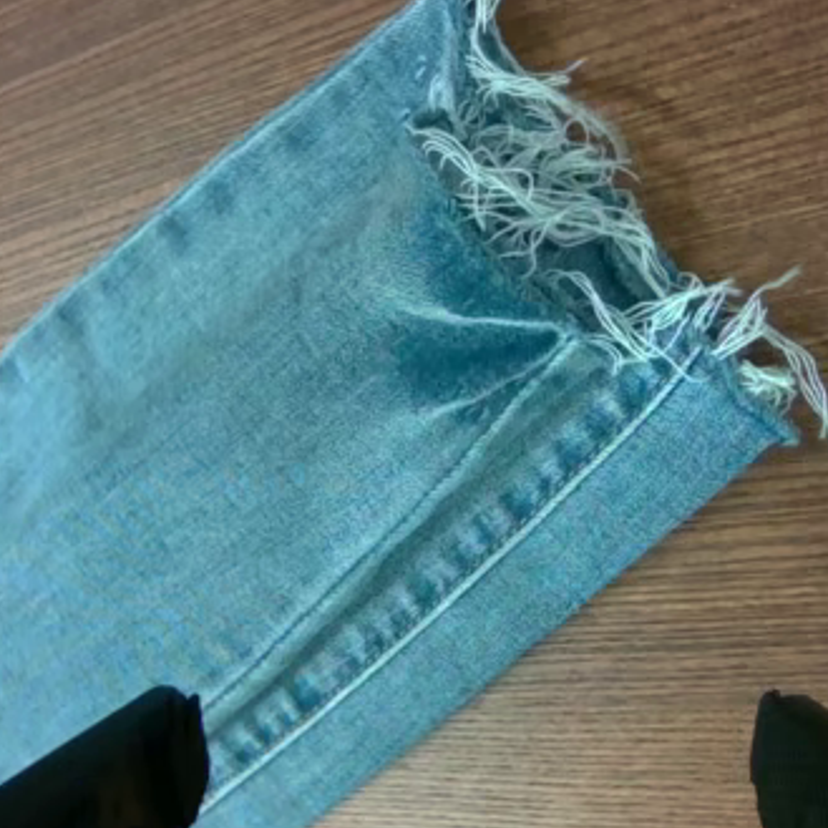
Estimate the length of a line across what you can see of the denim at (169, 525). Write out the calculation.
Physical span ≈ 16.0 cm
Edges: (19, 337), (372, 777)
Span in the image = √((372 − 19)² + (777 − 337)²) = 564 px
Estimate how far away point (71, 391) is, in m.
0.232
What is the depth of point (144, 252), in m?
0.219
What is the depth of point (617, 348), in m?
0.174
